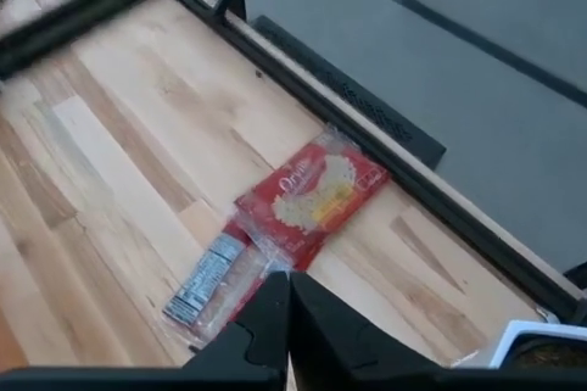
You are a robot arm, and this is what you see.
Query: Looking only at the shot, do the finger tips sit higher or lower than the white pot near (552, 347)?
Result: Higher
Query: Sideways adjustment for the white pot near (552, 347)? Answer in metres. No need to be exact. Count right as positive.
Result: 0.21
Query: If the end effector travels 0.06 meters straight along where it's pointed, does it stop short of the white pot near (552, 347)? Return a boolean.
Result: True
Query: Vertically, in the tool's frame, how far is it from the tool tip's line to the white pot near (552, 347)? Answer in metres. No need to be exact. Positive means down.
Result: 0.13
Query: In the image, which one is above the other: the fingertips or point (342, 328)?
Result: The fingertips
